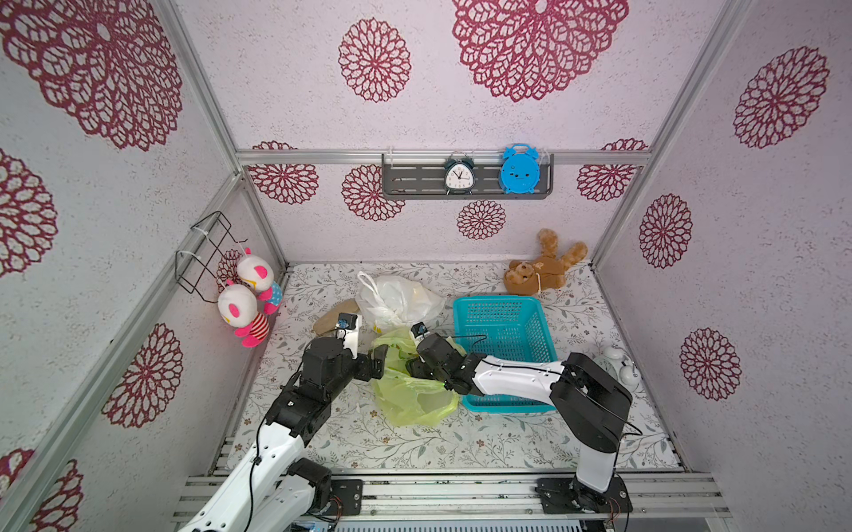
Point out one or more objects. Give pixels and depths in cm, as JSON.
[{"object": "brown teddy bear", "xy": [522, 279], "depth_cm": 107.5}, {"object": "black wire rack", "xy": [199, 261], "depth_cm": 76.9}, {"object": "blue alarm clock", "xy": [519, 169], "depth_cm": 91.7}, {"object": "dark green alarm clock", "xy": [459, 174], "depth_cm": 91.5}]
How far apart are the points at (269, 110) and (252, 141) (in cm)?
10.9
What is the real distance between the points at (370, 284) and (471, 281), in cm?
38.6
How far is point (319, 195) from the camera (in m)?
1.069
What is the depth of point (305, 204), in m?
1.085
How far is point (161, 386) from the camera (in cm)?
70.9
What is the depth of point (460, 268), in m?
1.235
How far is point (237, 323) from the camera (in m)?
0.863
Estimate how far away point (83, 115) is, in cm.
54.1
